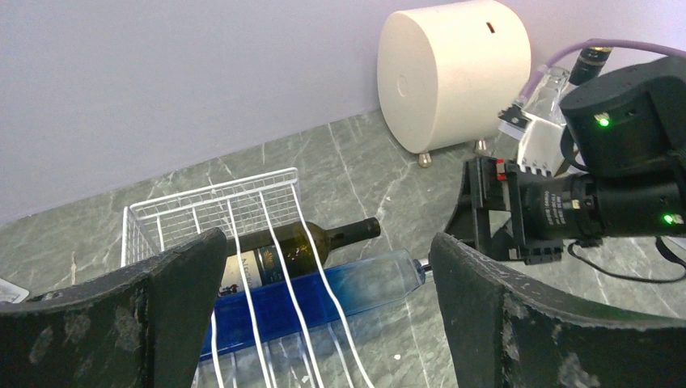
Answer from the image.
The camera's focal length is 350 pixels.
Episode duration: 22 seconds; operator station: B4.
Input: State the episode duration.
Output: 22 seconds
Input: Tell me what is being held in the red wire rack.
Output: The wire rack is white, not red, and it holds bottles.
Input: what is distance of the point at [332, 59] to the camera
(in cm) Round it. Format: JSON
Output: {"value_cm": 68}
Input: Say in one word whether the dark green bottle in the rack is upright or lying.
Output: Lying
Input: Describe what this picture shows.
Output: A robot gripper's dark fingers frame a white wire rack holding bottles on a grey surface, with a large cream cylinder and another robot arm behind it.
